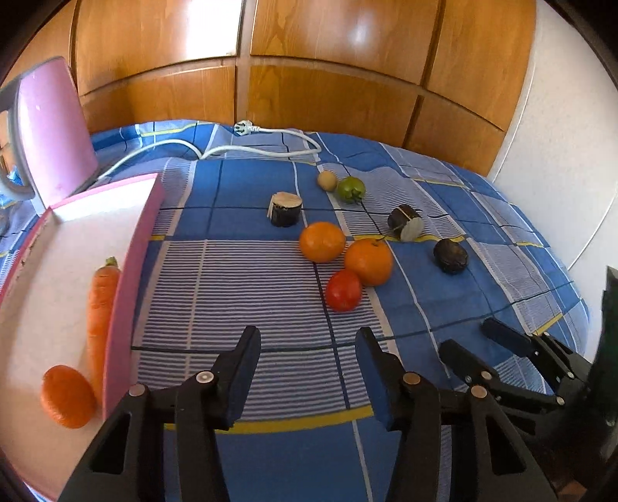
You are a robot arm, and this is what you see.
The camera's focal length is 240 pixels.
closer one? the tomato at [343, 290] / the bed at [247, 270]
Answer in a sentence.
In the depth comparison of the tomato at [343, 290] and the bed at [247, 270], the closer one is the tomato.
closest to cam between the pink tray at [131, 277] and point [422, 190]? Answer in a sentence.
Of the pink tray at [131, 277] and point [422, 190], the camera is closer to the pink tray at [131, 277].
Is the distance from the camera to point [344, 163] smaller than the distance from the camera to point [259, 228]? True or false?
false
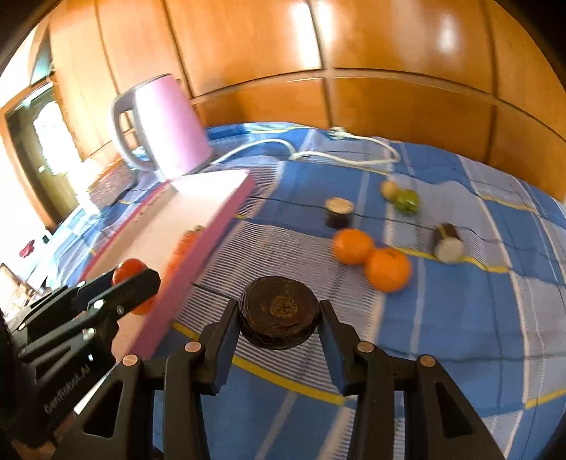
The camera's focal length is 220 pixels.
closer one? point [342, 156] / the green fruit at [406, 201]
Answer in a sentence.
In the depth comparison of point [342, 156] and the green fruit at [406, 201], the closer one is the green fruit at [406, 201].
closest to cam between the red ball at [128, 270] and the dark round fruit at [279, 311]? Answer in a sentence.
Of the red ball at [128, 270] and the dark round fruit at [279, 311], the camera is closer to the dark round fruit.
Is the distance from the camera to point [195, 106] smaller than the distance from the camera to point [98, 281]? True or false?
false
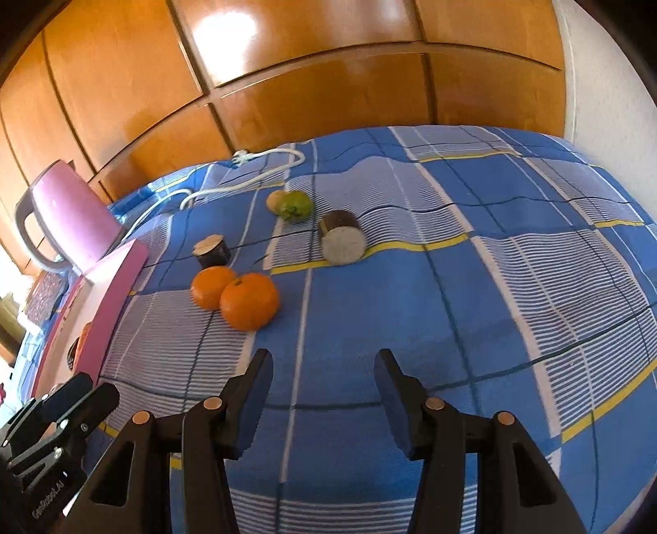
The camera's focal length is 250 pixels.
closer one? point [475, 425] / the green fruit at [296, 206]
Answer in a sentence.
In the depth comparison of point [475, 425] and the green fruit at [296, 206], the closer one is point [475, 425].
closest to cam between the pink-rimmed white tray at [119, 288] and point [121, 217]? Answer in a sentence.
Of the pink-rimmed white tray at [119, 288] and point [121, 217], the camera is closer to the pink-rimmed white tray at [119, 288].
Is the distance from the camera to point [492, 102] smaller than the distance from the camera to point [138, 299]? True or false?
false
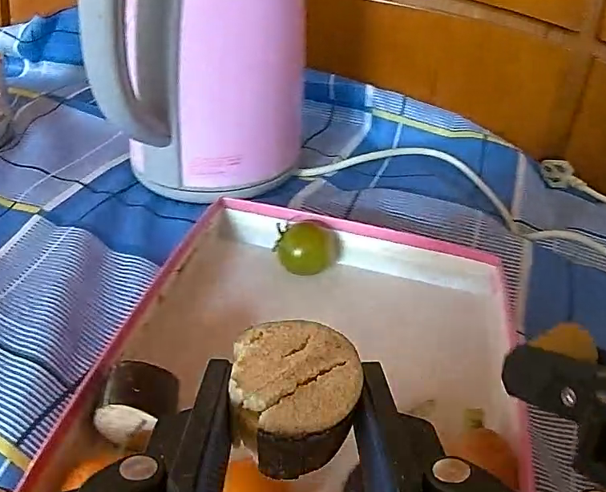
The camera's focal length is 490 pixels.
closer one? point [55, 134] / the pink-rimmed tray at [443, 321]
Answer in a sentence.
In the depth comparison of point [55, 134] and the pink-rimmed tray at [443, 321], the closer one is the pink-rimmed tray at [443, 321].
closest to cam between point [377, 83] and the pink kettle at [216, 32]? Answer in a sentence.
Of point [377, 83] and the pink kettle at [216, 32], the camera is closer to the pink kettle at [216, 32].
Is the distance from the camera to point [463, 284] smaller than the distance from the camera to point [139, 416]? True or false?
false
